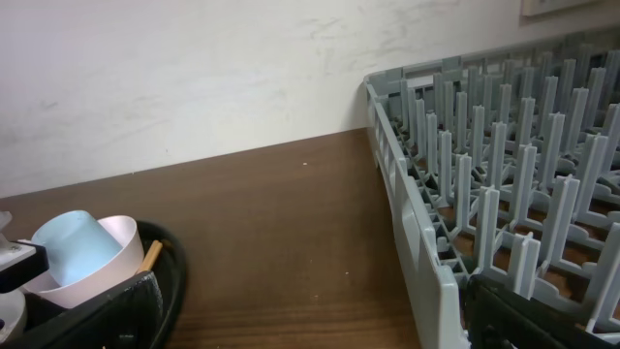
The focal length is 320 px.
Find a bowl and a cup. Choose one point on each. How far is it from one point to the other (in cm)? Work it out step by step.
Bowl: pixel (68, 296), depth ≈ 31.6 cm
Cup: pixel (80, 245), depth ≈ 32.9 cm
Gap in the image plane ≈ 4.8 cm
Depth gap = 32.9 − 31.6 = 1.3 cm
Total distance = √(gap in the image plane² + depth gap²) = √(4.8² + 1.3²) = 5.0 cm
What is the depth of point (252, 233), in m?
0.402
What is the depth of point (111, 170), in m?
0.676
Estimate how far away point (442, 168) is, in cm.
35.7
